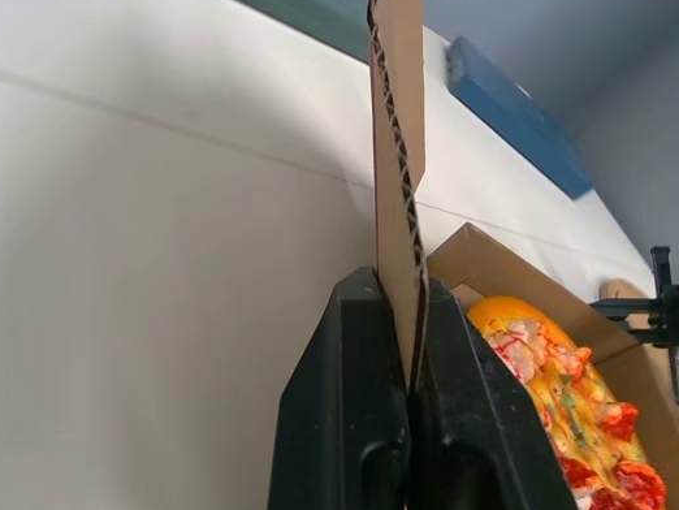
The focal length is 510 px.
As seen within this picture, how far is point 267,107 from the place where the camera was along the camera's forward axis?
33.7 cm

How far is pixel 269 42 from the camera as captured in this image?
0.398m

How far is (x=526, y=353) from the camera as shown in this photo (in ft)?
0.999

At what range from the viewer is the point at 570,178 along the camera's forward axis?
0.714 m

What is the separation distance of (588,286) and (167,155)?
46.8cm

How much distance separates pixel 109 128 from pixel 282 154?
0.107m

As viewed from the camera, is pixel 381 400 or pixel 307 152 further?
pixel 307 152

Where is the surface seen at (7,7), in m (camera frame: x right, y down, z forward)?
(-0.161, -0.120, 0.242)

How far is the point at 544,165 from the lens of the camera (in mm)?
702

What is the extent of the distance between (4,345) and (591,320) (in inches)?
13.88

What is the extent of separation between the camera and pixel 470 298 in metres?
0.338

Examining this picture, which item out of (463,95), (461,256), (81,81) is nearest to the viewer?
(81,81)

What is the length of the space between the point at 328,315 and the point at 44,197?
16.4 centimetres

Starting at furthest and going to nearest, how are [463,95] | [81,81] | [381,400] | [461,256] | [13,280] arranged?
1. [463,95]
2. [461,256]
3. [81,81]
4. [13,280]
5. [381,400]

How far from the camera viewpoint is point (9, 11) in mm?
242

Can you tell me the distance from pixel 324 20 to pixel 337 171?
0.624 ft

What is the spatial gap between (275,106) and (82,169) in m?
0.161

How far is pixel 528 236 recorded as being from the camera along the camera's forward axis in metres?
0.520

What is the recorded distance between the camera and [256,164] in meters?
0.290

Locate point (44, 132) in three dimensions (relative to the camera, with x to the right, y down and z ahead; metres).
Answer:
(-0.122, -0.051, 0.210)

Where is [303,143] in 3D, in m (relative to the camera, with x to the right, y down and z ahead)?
(-0.023, -0.073, 0.336)

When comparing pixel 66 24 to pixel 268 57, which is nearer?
pixel 66 24

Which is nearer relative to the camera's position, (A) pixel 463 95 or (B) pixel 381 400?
(B) pixel 381 400
